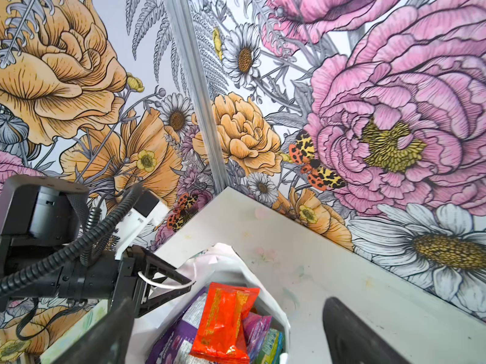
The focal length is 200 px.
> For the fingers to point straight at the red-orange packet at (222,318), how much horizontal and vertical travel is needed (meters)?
Left by 0.006 meters / down by 0.200 meters.
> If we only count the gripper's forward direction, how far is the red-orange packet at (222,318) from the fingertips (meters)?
0.128 meters.
